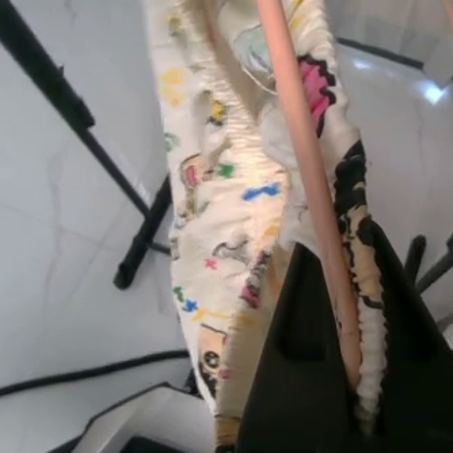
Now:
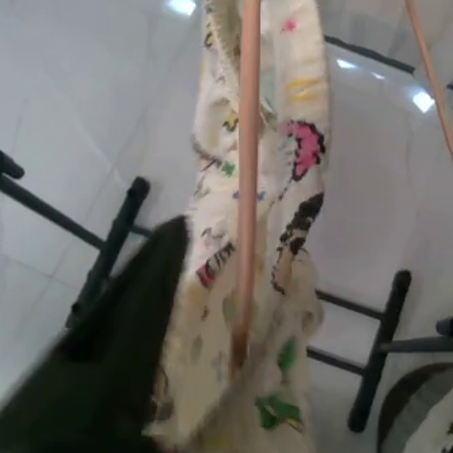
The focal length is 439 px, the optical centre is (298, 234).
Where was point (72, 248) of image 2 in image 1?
[120, 220]
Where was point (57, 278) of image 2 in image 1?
[106, 245]
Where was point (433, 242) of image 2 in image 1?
[446, 213]
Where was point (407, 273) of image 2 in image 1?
[422, 238]
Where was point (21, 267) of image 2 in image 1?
[74, 236]
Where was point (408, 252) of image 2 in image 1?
[423, 222]
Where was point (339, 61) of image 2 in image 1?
[356, 62]
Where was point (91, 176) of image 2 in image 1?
[138, 159]
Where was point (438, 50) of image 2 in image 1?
[443, 44]
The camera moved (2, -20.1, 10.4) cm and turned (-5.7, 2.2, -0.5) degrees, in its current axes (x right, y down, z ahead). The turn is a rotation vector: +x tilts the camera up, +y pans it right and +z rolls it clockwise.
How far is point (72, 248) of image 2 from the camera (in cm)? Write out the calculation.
Same point in image 1: (120, 220)
Lens distortion: small
Without the rotation = (120, 220) rotated by (5.7, -2.2, 0.5) degrees = (99, 174)
Disparity in y = 174 - 248 = -74 px
Pixels from centre = 174 - 234 = -60 px
Depth = (focal length · move down - pixels from centre · move ahead) / disparity = (439 · (-20.1) - (-60) · 10.4) / (-74) = (-8823.9 - (-624)) / (-74) = -8199.9 / (-74) = 110.8 cm
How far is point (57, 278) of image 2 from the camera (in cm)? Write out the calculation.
Same point in image 1: (106, 245)
Lens distortion: small
Without the rotation = (106, 245) rotated by (5.7, -2.2, 0.5) degrees = (85, 199)
Disparity in y = 199 - 278 = -79 px
Pixels from centre = 199 - 234 = -35 px
Depth = (focal length · move down - pixels from centre · move ahead) / disparity = (439 · (-20.1) - (-35) · 10.4) / (-79) = (-8823.9 - (-364)) / (-79) = -8459.9 / (-79) = 107.1 cm
